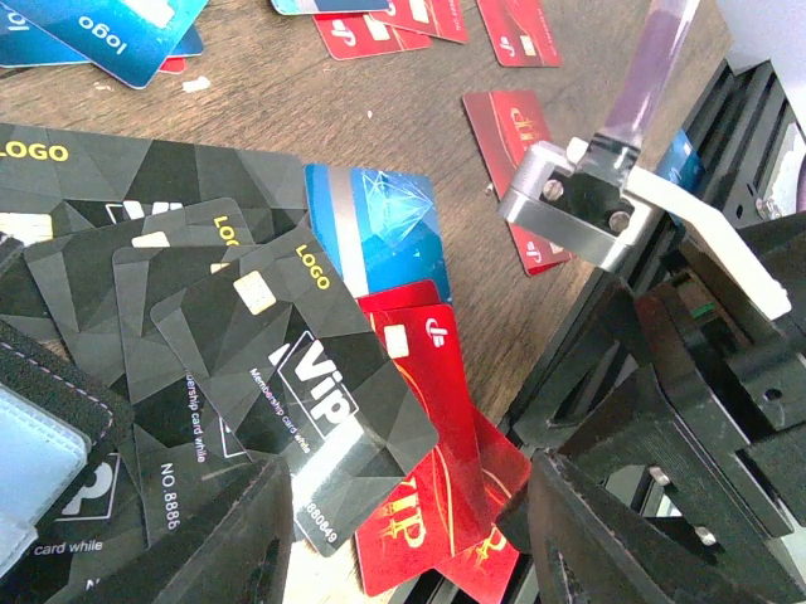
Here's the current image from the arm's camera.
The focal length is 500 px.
Suppose both were swapped for identical balls at the same spots. Which ball would appear tinier, the blue VIP card at pixel (127, 37) or the red VIP credit card at pixel (508, 120)? the red VIP credit card
Seen from the camera, in which direction would pushing the red VIP credit card at pixel (508, 120) sideways first bring it nearer to the blue VIP card at pixel (127, 37): right or left? left
Is 'go right' good advice for getting the gripper to the black VIP card at pixel (272, 336), judging by the camera view? no
Which way does the black VIP card at pixel (272, 336) travel if it's shoved inward, toward the photo's middle, left or right? right
Which side of the red VIP credit card at pixel (508, 120), left or right in the camera view, faces away from the blue VIP card at pixel (127, 37)? right
Suppose a leash fixed at the camera lets a toy go as far as the black VIP card at pixel (272, 336) at most. Could the toy get to the red VIP credit card at pixel (508, 120)? no
